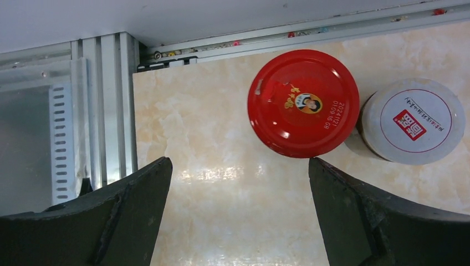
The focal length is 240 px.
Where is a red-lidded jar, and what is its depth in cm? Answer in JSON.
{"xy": [304, 106], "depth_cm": 14.3}
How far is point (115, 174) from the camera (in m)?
0.316
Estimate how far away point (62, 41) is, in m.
0.333
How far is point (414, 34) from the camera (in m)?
0.251
